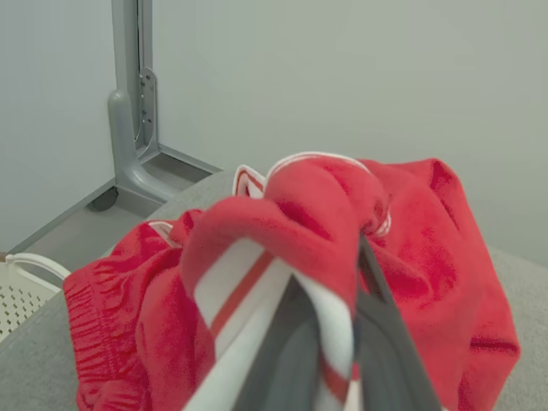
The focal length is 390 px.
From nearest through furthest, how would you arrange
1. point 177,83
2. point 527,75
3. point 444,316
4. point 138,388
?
point 444,316, point 138,388, point 527,75, point 177,83

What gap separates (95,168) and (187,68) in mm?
251

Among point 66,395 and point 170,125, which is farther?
point 170,125

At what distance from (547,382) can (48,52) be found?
64.5cm

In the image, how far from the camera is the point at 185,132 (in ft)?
2.843

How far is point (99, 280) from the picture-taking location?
215 mm

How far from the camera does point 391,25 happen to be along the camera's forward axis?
58.3 cm

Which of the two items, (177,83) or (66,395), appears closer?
(66,395)

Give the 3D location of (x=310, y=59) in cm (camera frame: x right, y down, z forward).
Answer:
(6.3, -24.6, 66.6)

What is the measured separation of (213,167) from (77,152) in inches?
10.84

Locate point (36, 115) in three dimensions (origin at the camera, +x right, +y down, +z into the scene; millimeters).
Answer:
(-315, -119, 565)

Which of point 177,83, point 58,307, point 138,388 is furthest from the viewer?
point 177,83

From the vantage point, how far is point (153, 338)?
162 mm

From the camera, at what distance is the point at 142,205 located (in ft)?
2.814

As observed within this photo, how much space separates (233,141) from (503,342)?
72.3 cm

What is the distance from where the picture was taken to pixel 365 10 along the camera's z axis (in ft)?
1.936

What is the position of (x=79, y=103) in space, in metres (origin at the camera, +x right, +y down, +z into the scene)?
(-0.287, -0.152, 0.627)

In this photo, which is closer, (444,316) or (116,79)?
(444,316)

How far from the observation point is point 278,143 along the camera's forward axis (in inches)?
30.63

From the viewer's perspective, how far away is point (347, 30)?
2.021 ft

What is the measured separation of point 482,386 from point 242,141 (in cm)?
71.3

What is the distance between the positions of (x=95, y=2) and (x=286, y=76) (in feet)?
0.982

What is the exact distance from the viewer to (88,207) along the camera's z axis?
834 millimetres
